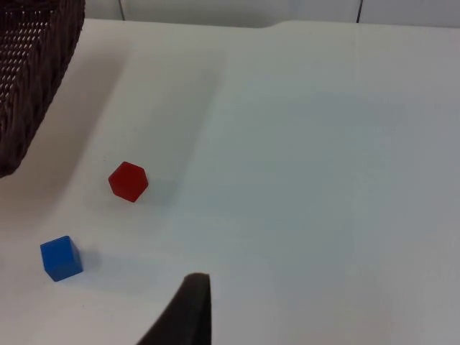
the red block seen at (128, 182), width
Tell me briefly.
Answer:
Something like 3.9 cm.
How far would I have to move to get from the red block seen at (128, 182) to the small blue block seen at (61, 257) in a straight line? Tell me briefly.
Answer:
Around 10.6 cm.
